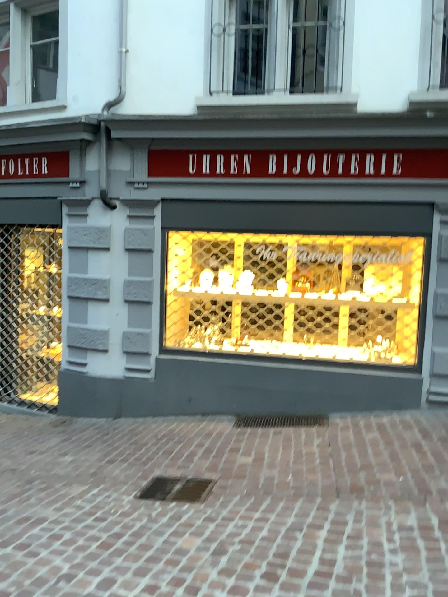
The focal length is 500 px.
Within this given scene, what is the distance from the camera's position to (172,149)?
4.96 m

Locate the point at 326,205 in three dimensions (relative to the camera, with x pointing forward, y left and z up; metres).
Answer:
(4.80, -1.00, 0.84)

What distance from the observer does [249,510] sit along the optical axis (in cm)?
306

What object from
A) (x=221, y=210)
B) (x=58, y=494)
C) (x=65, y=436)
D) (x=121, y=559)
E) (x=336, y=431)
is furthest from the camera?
(x=221, y=210)

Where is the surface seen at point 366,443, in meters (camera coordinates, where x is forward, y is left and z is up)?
(3.97, -1.14, -1.21)

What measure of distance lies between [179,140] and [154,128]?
0.28m

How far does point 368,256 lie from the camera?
189 inches

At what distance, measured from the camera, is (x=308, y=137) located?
4582mm

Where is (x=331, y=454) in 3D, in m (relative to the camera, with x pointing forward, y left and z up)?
(3.79, -0.82, -1.24)

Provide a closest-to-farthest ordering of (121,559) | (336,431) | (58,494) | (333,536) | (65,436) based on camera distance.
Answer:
(121,559) → (333,536) → (58,494) → (336,431) → (65,436)

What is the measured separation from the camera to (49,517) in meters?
3.09

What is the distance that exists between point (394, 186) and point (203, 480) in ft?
10.2

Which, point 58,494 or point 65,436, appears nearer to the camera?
point 58,494

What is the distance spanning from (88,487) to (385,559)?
2.05m

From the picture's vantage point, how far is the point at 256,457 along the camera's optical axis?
390cm

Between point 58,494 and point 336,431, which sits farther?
point 336,431

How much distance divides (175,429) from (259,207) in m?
2.29

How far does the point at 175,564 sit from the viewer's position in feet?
8.02

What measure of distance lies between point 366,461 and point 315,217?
2.30 metres

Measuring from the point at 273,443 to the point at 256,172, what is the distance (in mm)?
2528

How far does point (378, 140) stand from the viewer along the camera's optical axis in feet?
14.7

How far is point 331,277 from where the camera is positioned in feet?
16.0
